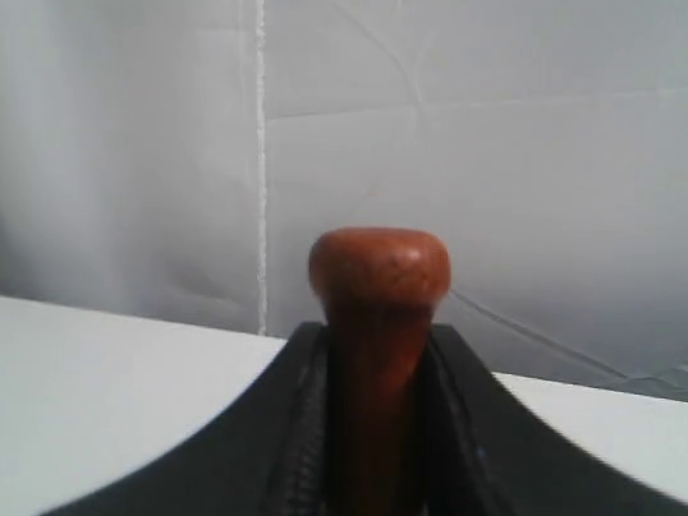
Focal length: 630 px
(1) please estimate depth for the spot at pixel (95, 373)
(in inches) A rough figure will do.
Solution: The range from the camera to the spot at pixel (95, 373) is 17 in.
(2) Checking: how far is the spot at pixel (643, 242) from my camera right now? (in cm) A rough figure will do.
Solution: The z-distance from the camera to the spot at pixel (643, 242) is 45 cm.
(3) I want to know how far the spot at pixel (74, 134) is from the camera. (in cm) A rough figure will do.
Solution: The distance from the camera to the spot at pixel (74, 134) is 57 cm.
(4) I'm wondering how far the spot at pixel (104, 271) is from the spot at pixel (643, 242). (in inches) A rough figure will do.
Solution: Taking depth into account, the spot at pixel (643, 242) and the spot at pixel (104, 271) are 19 in apart.
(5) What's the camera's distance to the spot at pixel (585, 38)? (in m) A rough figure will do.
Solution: The camera sees the spot at pixel (585, 38) at a depth of 0.41 m.
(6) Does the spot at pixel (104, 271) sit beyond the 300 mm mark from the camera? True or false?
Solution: true
